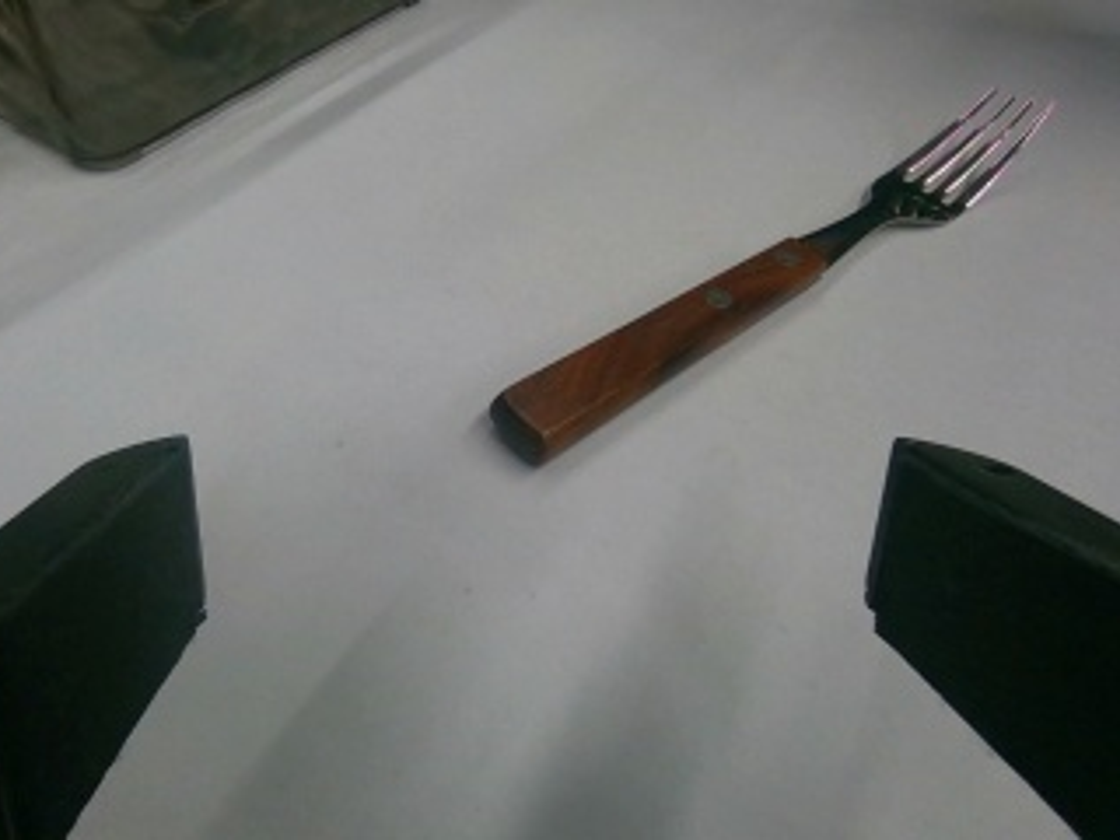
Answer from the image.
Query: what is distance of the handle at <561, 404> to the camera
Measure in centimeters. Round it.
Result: 16 centimeters
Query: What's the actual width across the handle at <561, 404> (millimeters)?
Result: 14 millimeters
